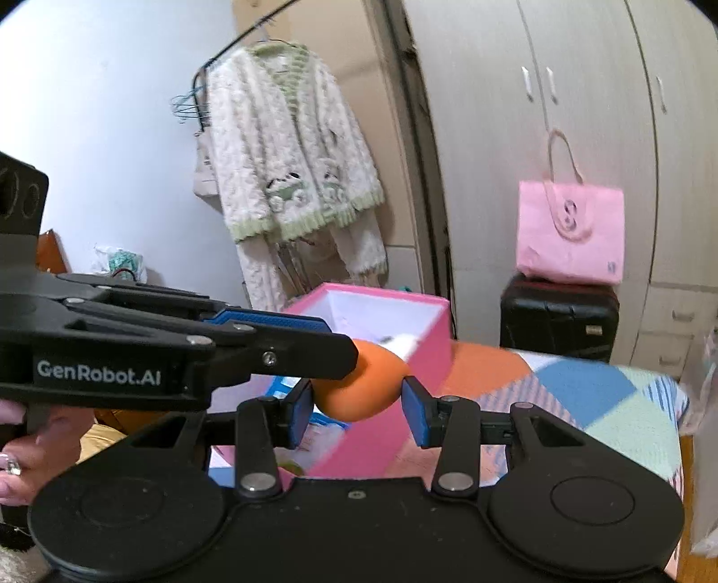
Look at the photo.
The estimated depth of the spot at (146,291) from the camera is 0.13 metres.
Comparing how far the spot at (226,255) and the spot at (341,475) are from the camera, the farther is the spot at (226,255).
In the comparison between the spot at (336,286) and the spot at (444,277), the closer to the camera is the spot at (336,286).
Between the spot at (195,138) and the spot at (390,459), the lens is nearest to the spot at (390,459).
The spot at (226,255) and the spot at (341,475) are 1.49 metres apart.
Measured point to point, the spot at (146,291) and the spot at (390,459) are 0.29 metres apart.
